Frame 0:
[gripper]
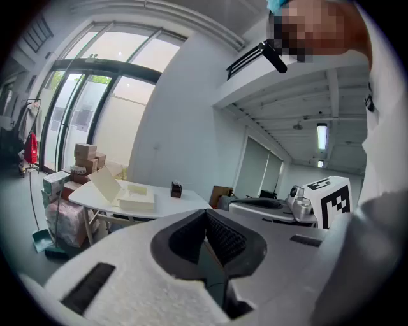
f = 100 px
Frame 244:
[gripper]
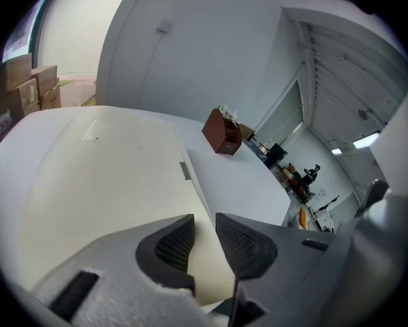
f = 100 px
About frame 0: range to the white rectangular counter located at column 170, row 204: 0.75 m.
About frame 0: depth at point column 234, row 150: 2.27 m.
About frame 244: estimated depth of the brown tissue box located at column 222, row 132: 0.34 m.
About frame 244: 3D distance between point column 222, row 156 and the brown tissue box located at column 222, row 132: 0.09 m.
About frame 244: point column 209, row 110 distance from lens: 1.10 m.
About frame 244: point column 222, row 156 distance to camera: 0.37 m.
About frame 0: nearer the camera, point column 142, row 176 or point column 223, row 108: Point column 142, row 176.
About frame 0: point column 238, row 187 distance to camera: 2.66 m.
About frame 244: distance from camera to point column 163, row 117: 0.39 m.
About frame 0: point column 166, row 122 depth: 1.50 m.
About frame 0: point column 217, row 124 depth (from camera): 1.96 m.
